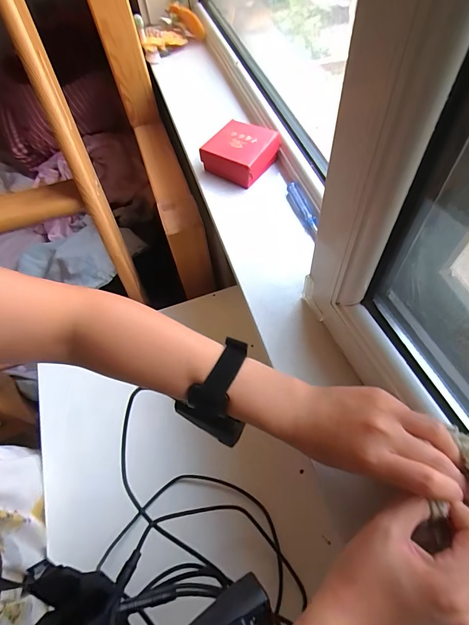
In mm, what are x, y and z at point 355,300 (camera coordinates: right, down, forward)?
(121, -13, 351)

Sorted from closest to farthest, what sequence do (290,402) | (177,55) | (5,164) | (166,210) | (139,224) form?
(290,402), (166,210), (177,55), (139,224), (5,164)

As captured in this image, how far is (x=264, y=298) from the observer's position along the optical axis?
0.443 meters

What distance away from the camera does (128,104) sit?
73.5 centimetres

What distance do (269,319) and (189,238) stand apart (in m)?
0.291

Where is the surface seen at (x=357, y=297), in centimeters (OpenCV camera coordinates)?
(12.2, -1.5, 34.9)

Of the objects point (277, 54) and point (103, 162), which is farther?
point (103, 162)

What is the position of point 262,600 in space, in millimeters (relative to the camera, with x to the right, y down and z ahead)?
(21, 208, 262)

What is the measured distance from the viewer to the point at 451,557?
0.220 m

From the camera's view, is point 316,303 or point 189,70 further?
point 189,70

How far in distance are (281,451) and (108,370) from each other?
13.46 inches

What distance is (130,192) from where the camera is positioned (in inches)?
43.08

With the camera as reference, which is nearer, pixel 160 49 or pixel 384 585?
pixel 384 585

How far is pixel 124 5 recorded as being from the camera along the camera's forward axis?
0.638 m

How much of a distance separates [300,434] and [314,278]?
0.176 m

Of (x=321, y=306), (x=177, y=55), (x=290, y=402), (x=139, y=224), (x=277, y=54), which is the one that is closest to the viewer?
(x=290, y=402)

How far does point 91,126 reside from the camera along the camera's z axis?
1285 millimetres

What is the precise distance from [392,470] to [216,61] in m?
0.794

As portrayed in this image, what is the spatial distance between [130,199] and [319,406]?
96.9 centimetres

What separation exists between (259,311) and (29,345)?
9.59 inches

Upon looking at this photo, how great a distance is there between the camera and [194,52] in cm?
71.1

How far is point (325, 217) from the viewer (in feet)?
1.079

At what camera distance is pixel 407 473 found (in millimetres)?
238
